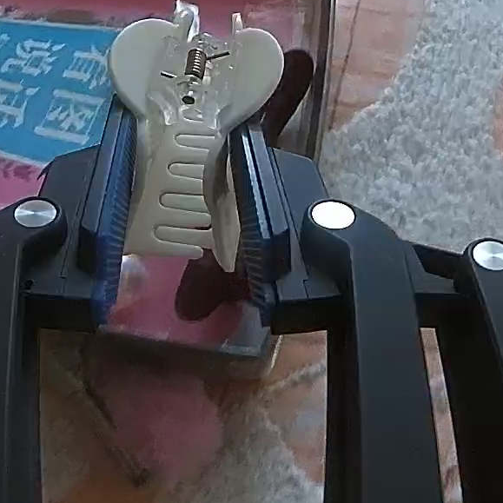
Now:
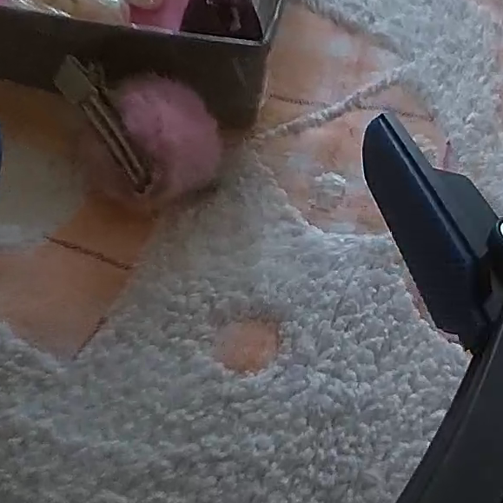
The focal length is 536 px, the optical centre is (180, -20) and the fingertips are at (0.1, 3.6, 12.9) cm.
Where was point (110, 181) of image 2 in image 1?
[110, 466]
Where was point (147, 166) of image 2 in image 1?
[143, 471]
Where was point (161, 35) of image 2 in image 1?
[156, 339]
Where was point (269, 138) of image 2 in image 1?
[279, 391]
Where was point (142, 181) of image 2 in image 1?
[139, 477]
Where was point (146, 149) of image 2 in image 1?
[140, 464]
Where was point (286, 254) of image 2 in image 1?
out of view
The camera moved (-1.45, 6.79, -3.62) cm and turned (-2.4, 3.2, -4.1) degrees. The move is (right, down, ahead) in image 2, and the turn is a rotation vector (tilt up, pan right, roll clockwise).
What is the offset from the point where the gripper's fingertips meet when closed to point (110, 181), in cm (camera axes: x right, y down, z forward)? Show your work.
Same point in image 1: (110, 466)
Lens distortion: too large to triangulate
Depth by eye ≈ 13.7 cm
Right of the camera ≈ -1.9 cm
Down from the camera ≈ 5.4 cm
Offset = (right, down, depth) − fingertips = (-1.9, 5.4, 13.7) − (0.1, 3.6, 12.9) = (-2.0, 1.8, 0.8) cm
Is that point where the fingertips would close? no
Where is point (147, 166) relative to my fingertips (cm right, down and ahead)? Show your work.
Same point in image 1: (143, 471)
Lens distortion: too large to triangulate
Depth by eye ≈ 13.0 cm
Right of the camera ≈ -0.9 cm
Down from the camera ≈ 4.7 cm
Offset = (right, down, depth) − fingertips = (-0.9, 4.7, 13.0) − (0.1, 3.6, 12.9) = (-1.0, 1.1, 0.1) cm
Is that point where the fingertips would close? maybe
